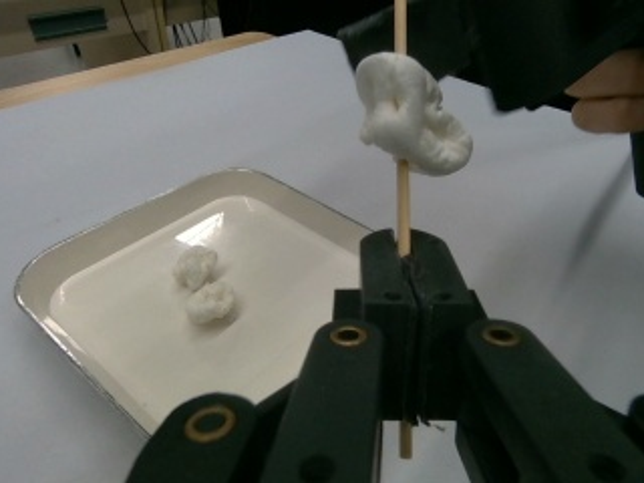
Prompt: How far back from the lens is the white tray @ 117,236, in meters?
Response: 0.254 m.

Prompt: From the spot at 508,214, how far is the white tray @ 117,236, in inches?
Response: 9.9 in.

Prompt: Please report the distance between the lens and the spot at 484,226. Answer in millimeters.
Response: 289 mm.

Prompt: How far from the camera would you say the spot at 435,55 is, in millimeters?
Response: 150 mm.

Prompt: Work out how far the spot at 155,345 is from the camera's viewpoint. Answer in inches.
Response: 8.2 in.

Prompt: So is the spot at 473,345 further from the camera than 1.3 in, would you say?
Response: Yes.

